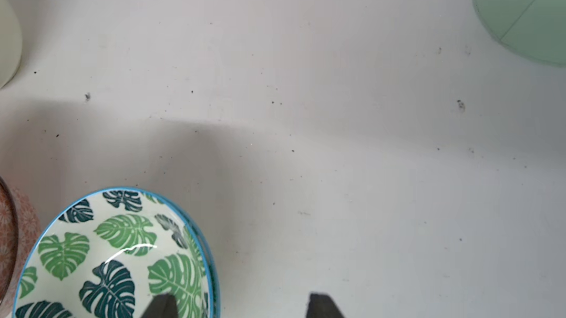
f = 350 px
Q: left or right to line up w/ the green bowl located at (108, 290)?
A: Left.
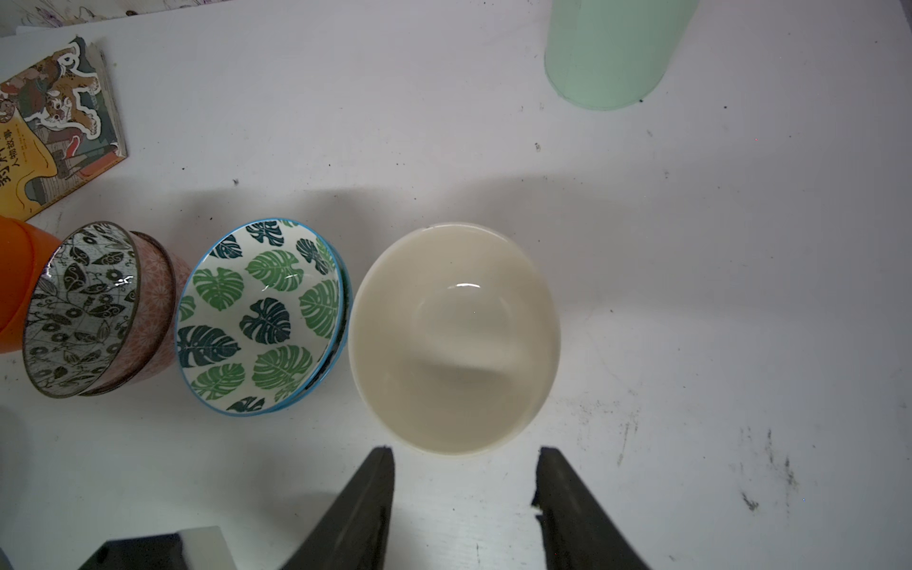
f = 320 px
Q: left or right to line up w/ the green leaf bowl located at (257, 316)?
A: Left.
